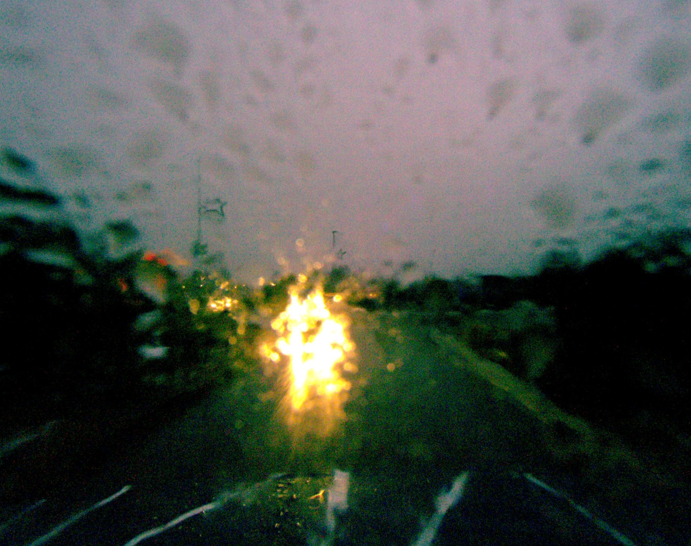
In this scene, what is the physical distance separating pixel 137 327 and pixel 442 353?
30.2ft

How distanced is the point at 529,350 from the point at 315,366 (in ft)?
15.8

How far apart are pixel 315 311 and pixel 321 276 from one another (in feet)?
127

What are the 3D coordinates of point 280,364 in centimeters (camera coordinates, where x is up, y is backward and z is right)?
(-209, -809, -145)

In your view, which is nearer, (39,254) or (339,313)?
(39,254)

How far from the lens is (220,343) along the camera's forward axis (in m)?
10.1

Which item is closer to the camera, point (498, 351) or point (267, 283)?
point (498, 351)

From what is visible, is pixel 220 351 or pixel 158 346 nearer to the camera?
pixel 220 351

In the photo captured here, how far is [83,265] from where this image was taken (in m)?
14.9

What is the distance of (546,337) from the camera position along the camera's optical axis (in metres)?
4.43

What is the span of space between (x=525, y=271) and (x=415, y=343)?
3227cm

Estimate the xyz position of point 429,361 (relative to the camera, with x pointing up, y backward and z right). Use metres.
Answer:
(-2.01, -8.05, 1.89)

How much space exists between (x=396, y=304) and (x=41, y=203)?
1789 centimetres

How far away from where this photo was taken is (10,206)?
14071mm

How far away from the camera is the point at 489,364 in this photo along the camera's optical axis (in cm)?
695

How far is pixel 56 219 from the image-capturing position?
14.2m

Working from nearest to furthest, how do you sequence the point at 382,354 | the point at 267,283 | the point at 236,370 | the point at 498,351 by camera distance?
the point at 236,370
the point at 498,351
the point at 382,354
the point at 267,283

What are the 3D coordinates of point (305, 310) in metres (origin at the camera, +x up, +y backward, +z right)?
(-1.75, -16.42, -1.78)

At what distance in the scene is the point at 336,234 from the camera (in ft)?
136

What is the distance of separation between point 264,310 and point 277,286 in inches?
1162

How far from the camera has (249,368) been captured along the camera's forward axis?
7.51 metres

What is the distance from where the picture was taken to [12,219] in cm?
1511

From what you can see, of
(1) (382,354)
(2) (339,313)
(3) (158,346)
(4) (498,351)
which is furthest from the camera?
(2) (339,313)
